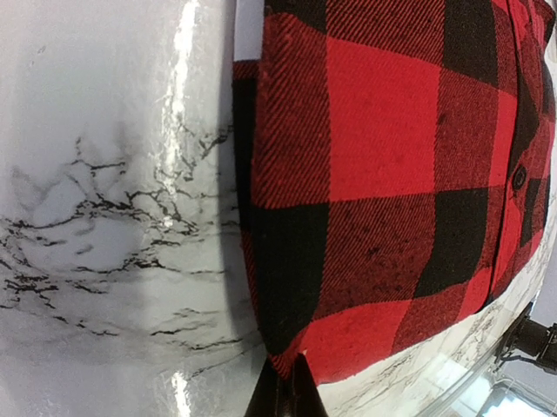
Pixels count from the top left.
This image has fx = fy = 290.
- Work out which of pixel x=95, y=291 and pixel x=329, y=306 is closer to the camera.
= pixel x=95, y=291
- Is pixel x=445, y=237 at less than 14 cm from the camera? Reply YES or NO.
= YES
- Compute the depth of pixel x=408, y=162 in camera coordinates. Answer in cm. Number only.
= 7.9
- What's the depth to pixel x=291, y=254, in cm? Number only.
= 7.1
